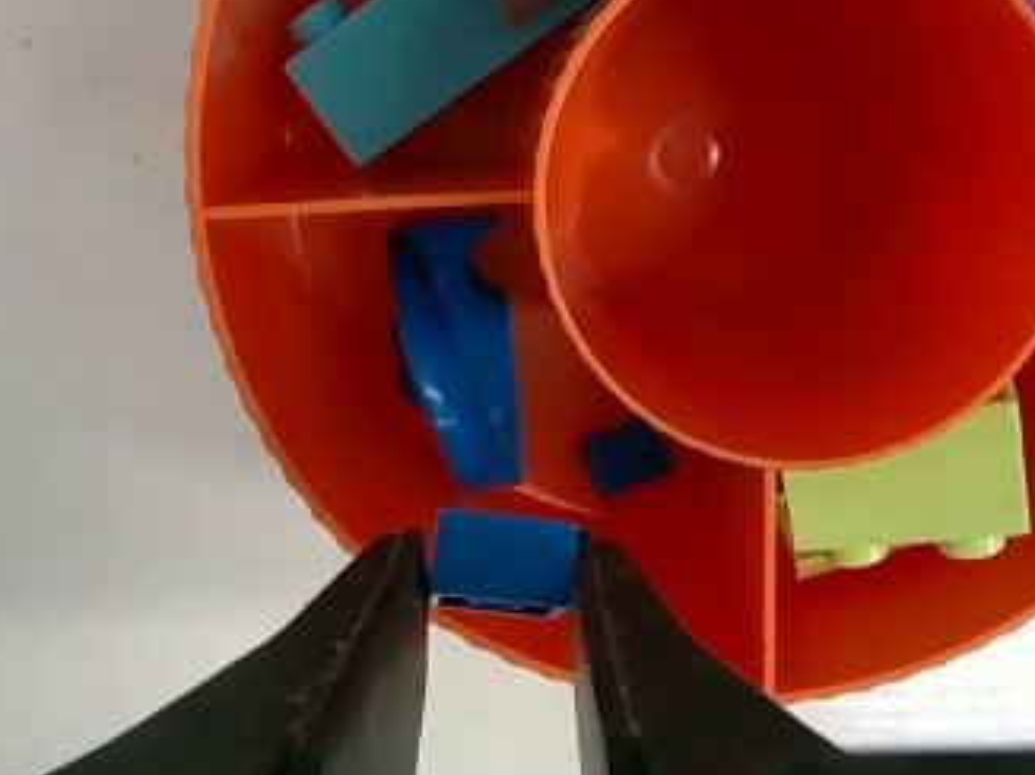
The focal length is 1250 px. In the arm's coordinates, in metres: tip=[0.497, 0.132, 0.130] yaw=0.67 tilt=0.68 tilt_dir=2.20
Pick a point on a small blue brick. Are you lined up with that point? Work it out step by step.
Small blue brick: pixel (500, 563)
Where the gripper would land if it went straight down: (495, 562)
Error right in the image ≈ 0.000 m
Error up in the image ≈ 0.002 m
Image right, in the arm's axes = (cos(yaw), sin(yaw)) = (cos(0.67), sin(0.67)) = (0.784, 0.621)
Image up, in the arm's axes = (-sin(yaw), cos(yaw)) = (-0.621, 0.784)
Move = error right · image right + error up · image up = 0.000 · (0.784, 0.621) + 0.002 · (-0.621, 0.784) = (-0.001, 0.002) m
Target = tip + move = (0.497, 0.132) + (-0.001, 0.002) = (0.496, 0.134) m
Distance to move = √((-0.001)² + 0.002²) = 0.002 m
Lined up (within 0.02 m)? 0.002 < 0.02, so yes
